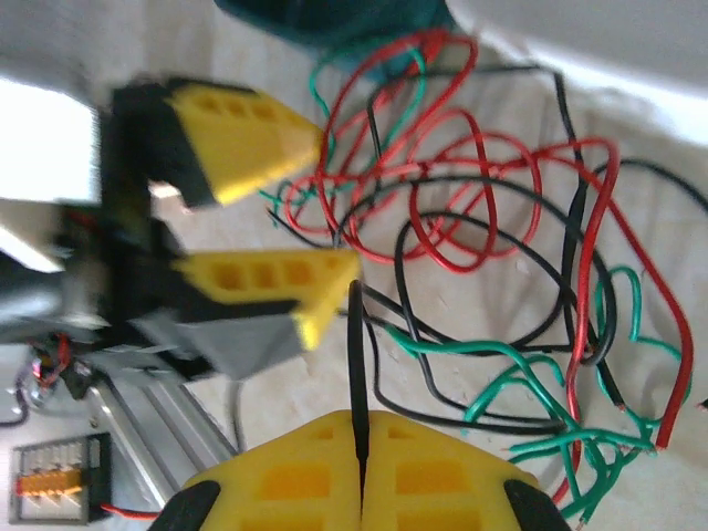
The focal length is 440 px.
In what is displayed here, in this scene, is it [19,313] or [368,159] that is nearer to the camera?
[19,313]

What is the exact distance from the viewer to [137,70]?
430 millimetres

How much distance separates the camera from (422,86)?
0.803 feet

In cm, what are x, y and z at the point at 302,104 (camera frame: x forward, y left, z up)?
(30.0, 3.6, 11.4)

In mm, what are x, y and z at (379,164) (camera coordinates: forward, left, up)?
(242, -14, 59)

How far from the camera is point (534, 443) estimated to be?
18.8cm

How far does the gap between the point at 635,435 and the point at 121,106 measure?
0.788ft

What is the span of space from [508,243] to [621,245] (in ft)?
0.156

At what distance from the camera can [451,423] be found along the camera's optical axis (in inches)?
8.24

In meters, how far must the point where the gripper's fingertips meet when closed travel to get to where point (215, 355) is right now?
0.070

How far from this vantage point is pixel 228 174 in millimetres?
189

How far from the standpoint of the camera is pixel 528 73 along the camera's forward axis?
0.214 m

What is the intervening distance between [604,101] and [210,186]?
0.551 feet

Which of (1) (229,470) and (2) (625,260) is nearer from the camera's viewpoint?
(1) (229,470)

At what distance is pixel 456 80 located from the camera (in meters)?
0.223

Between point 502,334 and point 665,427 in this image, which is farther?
point 502,334

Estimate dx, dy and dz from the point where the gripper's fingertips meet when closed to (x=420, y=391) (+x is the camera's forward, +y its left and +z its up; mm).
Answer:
(131, -34, -27)

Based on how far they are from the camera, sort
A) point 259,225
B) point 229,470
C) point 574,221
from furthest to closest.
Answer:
point 259,225, point 574,221, point 229,470

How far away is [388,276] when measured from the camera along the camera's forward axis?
24.4 cm

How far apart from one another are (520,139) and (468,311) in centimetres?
8.9

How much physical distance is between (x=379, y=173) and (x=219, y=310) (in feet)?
0.447

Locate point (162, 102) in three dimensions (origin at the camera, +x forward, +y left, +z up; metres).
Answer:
(0.168, 0.075, 0.065)

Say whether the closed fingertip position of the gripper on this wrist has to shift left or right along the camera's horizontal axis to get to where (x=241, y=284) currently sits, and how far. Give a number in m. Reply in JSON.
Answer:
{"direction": "left", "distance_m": 0.037}

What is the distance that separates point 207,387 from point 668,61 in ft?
1.053

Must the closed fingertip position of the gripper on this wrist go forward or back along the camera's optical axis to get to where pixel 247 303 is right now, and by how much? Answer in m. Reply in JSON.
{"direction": "forward", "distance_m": 0.042}

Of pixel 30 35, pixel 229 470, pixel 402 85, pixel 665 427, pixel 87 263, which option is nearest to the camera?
pixel 229 470

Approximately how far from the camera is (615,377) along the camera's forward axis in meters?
0.179
